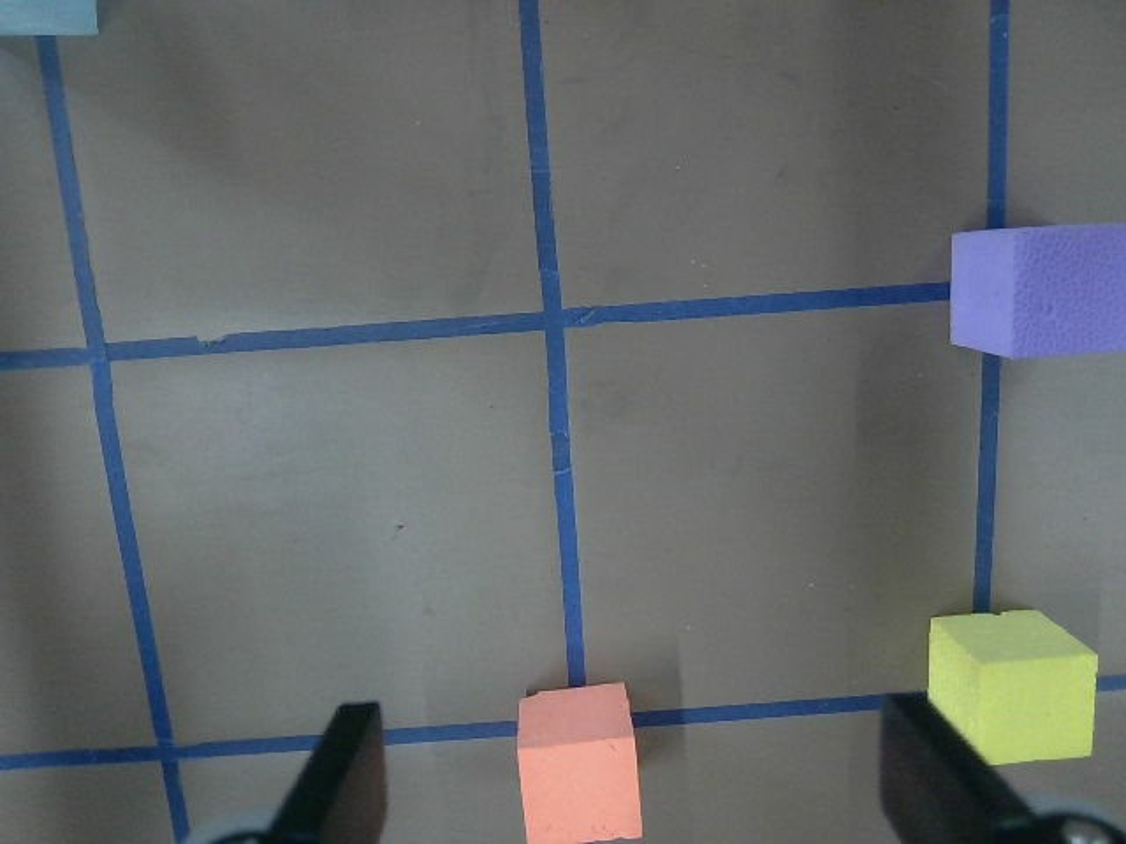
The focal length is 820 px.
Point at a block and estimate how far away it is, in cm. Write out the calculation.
Pixel: (576, 748)
Endpoints: (519, 770), (636, 760)
Span in pixels = √((636 - 519)² + (770 - 760)²) = 117 px
Physical span ≈ 6.1 cm
Distance from the camera = focal length × physical span / span in pixels = 820 × 6.1 / 117 = 42.8 cm
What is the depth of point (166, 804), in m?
0.49
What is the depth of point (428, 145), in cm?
41.9
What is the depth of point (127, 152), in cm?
41.8
